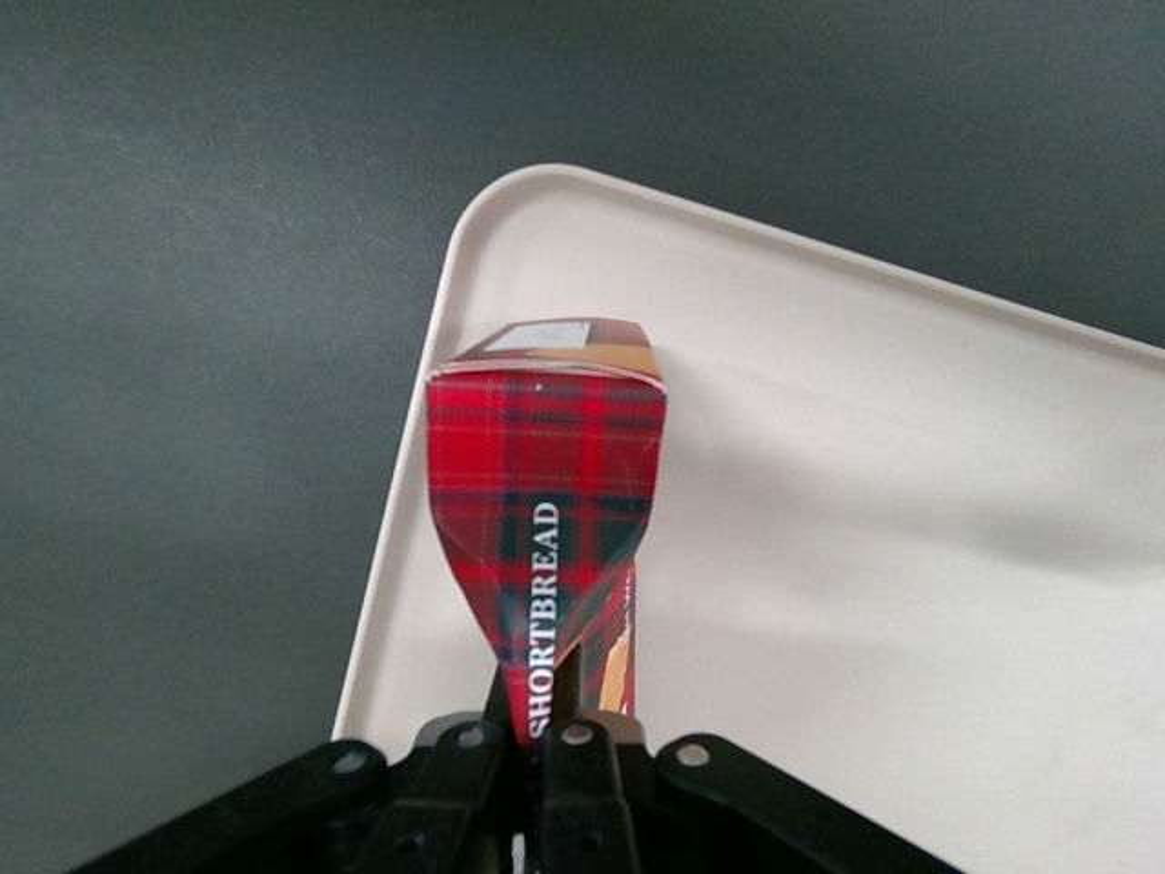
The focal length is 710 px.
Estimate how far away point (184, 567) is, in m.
0.235
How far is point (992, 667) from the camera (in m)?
0.271
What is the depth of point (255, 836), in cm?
9.2
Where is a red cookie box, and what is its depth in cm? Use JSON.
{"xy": [541, 492], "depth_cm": 12.4}
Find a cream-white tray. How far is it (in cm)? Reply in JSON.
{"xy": [874, 547], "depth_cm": 25.9}
